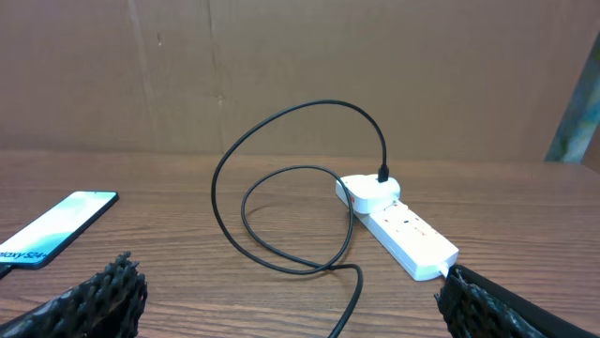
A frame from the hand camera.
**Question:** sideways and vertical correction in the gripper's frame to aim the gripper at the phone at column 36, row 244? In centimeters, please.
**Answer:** 32.1 cm to the left; 16.7 cm down

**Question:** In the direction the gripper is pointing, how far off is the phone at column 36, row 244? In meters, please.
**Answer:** ~0.222 m

